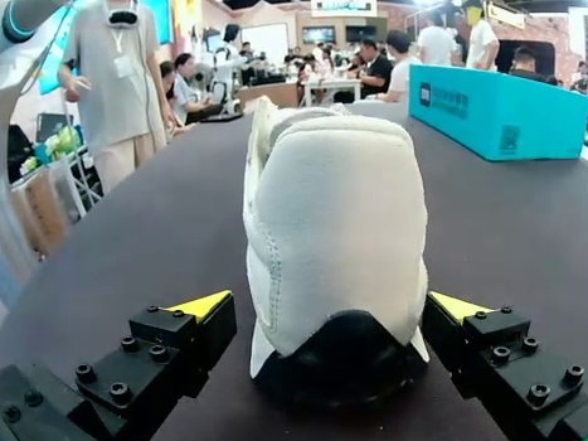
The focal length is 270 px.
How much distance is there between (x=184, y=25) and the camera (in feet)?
10.67

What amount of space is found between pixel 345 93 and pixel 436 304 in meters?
2.79

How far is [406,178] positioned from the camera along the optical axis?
0.06 metres

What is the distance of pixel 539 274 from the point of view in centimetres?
13.7

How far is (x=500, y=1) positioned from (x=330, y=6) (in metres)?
4.11

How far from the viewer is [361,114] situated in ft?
2.14

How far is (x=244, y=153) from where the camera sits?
461 millimetres

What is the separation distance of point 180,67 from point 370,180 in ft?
9.32

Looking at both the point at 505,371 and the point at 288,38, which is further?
the point at 288,38

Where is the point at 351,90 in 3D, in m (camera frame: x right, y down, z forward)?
(0.561, -1.320, 2.407)

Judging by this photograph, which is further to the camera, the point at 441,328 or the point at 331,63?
the point at 331,63

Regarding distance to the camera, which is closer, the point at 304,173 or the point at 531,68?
the point at 304,173

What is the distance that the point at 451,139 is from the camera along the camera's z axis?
42.0 centimetres

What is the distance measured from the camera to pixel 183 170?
42.3 cm

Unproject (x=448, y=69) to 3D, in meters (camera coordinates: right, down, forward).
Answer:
(0.282, -0.281, 0.374)

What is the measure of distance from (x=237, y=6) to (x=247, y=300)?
25.088 feet

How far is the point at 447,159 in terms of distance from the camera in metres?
0.34

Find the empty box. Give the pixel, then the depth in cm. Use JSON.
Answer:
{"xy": [495, 116], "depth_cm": 28.3}
